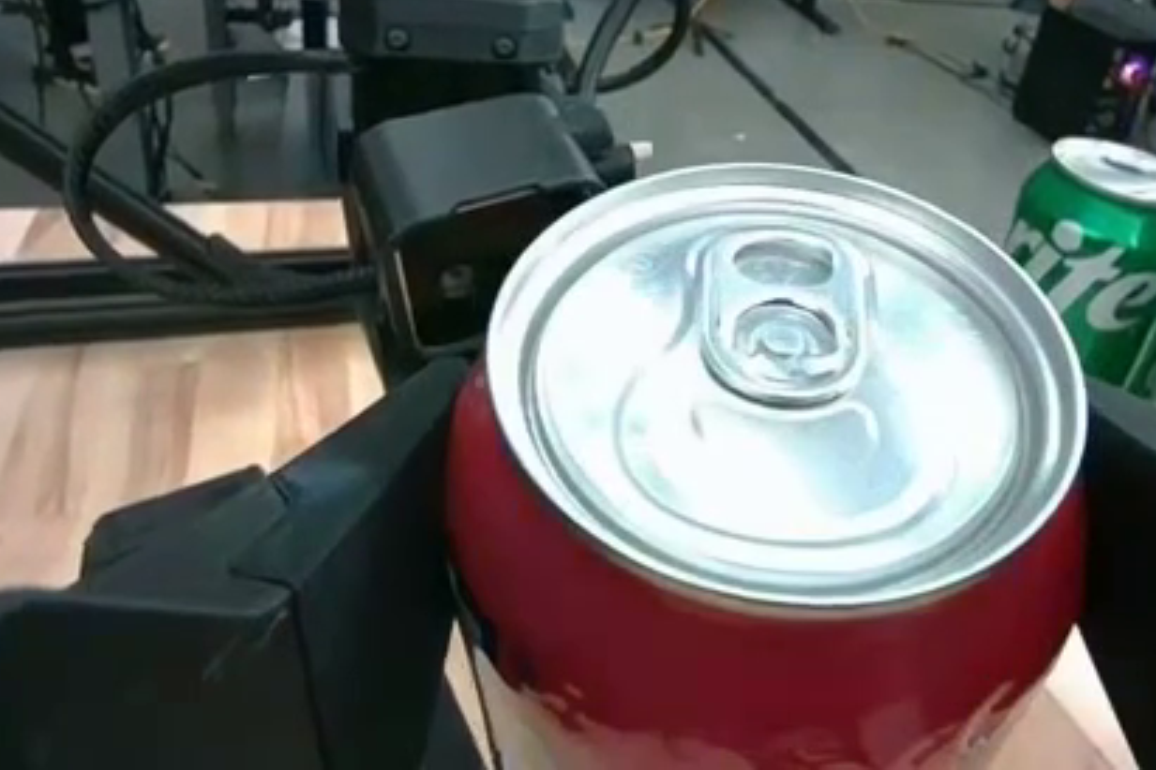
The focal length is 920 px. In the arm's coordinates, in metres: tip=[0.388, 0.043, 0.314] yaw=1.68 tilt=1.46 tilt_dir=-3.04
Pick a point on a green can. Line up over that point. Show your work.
Green can: at (1101, 237)
Spot straight below the gripper: (780, 411)
Offset right in the image: about 0.140 m
Offset up in the image: about 0.203 m
Image right, in the arm's axes = (cos(yaw), sin(yaw)) = (cos(1.68), sin(1.68)) = (-0.109, 0.994)
Image up, in the arm's axes = (-sin(yaw), cos(yaw)) = (-0.994, -0.109)
Move = offset right * image right + offset up * image up = 0.140 * (-0.109, 0.994) + 0.203 * (-0.994, -0.109) = (-0.217, 0.117) m
Target = tip + move = (0.388, 0.043) + (-0.217, 0.117) = (0.171, 0.160) m
Length of the move = sqrt((-0.217)^2 + 0.117^2) = 0.247 m
Lined up to begin with (within 0.02 m)? 0.247 >= 0.02, so no
